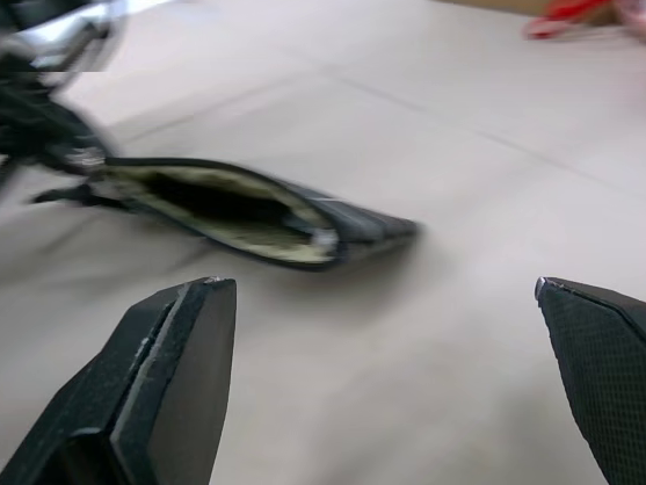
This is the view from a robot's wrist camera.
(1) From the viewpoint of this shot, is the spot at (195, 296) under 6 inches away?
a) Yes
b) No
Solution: a
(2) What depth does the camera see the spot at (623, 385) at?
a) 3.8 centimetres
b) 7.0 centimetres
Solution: b
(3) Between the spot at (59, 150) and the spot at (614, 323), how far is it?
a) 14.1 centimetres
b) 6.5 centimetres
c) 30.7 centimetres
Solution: c
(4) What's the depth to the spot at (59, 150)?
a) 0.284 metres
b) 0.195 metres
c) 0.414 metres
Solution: a
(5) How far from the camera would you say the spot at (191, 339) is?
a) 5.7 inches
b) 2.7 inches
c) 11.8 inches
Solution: b
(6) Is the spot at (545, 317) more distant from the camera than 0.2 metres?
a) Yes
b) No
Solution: b
